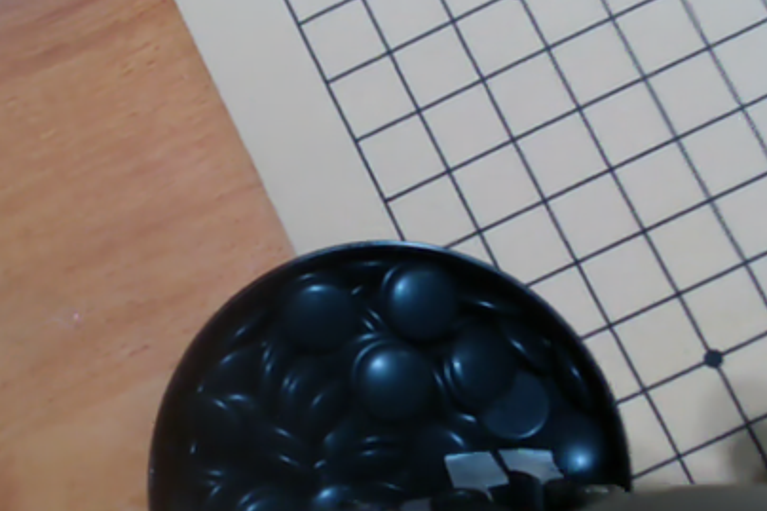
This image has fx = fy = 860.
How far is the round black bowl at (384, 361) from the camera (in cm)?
23.5
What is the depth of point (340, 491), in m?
0.238
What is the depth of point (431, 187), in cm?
28.5
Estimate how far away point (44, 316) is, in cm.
28.8
